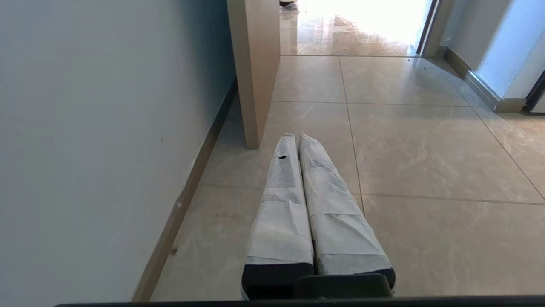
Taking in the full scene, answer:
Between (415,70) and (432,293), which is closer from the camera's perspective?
(432,293)

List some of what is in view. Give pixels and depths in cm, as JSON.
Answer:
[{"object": "floor", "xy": [425, 149], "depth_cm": 114.1}]

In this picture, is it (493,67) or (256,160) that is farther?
(493,67)

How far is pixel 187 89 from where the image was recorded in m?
0.94

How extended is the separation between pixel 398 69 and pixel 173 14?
1.39 m

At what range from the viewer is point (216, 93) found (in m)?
1.24

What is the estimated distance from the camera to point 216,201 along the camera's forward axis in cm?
97.6

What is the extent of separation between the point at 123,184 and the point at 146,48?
33.5 cm

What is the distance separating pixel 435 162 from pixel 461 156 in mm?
122

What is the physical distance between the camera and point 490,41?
1390mm

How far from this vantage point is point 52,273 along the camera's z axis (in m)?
0.45

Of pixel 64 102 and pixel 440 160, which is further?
pixel 440 160

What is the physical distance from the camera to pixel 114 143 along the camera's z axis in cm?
58.3

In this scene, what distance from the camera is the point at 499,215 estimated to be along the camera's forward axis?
0.89 m

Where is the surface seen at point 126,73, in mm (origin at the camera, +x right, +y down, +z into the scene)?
(-323, -185, 611)

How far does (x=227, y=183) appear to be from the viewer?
3.405 ft

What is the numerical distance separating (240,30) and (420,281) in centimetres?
89.0

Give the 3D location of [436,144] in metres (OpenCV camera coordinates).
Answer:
(0.690, -0.054, 1.167)
